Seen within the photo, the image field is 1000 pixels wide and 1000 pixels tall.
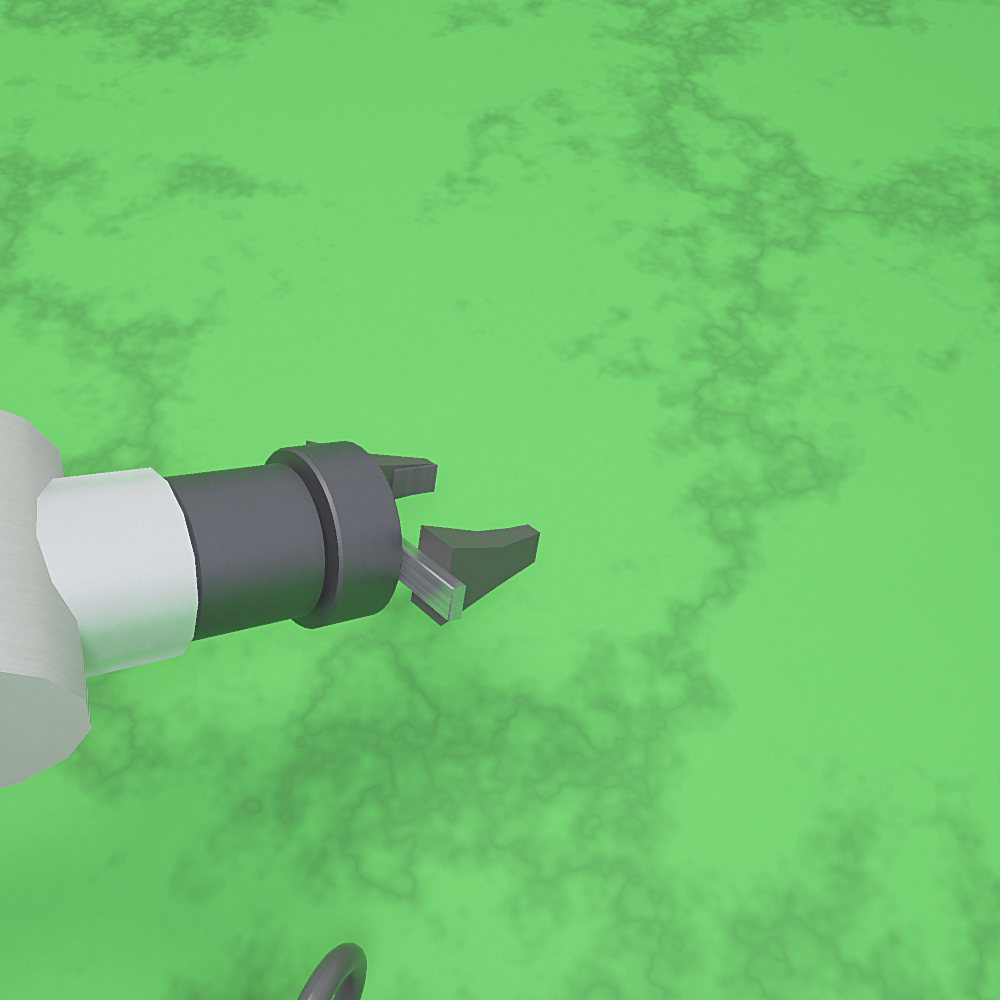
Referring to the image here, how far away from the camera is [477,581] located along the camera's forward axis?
1.202 ft

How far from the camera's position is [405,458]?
441mm

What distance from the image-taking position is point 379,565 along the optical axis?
356mm

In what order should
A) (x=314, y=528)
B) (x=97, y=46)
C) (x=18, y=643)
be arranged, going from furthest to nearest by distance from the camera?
1. (x=97, y=46)
2. (x=314, y=528)
3. (x=18, y=643)

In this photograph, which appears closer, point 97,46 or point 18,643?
point 18,643

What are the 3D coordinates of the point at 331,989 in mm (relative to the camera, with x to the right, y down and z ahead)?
(-55, 158, 326)

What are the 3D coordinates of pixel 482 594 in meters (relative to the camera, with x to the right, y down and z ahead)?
(-0.006, 0.035, 0.372)

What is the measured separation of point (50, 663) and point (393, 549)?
12.4 centimetres

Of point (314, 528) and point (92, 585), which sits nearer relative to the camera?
point (92, 585)

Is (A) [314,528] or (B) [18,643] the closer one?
(B) [18,643]

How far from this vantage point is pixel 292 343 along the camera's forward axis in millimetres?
604

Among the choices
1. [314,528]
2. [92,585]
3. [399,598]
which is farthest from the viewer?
[399,598]

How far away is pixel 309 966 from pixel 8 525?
23.5cm

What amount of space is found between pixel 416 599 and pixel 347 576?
32mm

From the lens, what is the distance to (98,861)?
1.431ft

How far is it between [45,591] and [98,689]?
0.716 feet

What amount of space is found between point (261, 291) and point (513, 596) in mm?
263

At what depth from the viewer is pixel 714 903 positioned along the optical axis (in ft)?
1.42

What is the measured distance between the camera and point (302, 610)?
1.165ft

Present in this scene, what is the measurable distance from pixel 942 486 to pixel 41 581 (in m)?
0.46

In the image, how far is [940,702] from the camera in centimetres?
48.5

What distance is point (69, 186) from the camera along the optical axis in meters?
0.68

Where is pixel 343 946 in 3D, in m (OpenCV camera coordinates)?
(-0.054, 0.153, 0.345)
